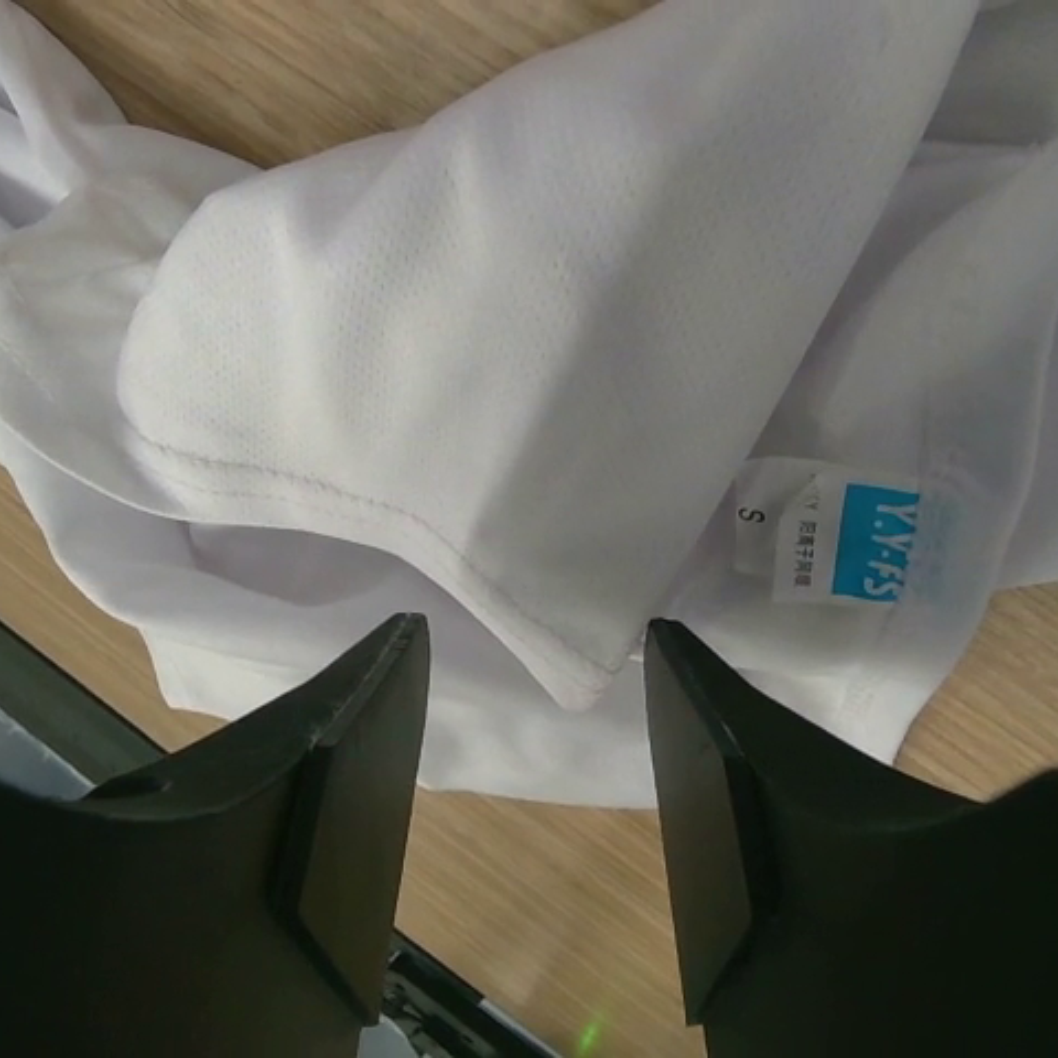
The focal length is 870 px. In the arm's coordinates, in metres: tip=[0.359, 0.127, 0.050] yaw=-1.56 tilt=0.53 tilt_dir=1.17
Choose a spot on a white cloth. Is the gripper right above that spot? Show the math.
White cloth: at (459, 369)
Going straight down, the gripper lands at: (535, 627)
Offset right in the image ≈ -0.011 m
Offset up in the image ≈ 0.048 m
Image right, in the arm's axes = (cos(yaw), sin(yaw)) = (cos(-1.56), sin(-1.56)) = (0.011, -1.000)
Image up, in the arm's axes = (-sin(yaw), cos(yaw)) = (1.000, 0.011)
Move = offset right × image right + offset up × image up = -0.011 × (0.011, -1.000) + 0.048 × (1.000, 0.011) = (0.048, 0.012) m
Target = tip + move = (0.359, 0.127) + (0.048, 0.012) = (0.407, 0.139) m
Length of the move = √(0.048² + 0.012²) = 0.049 m
Lined up (within 0.02 m)? 0.049 ≥ 0.02, so no
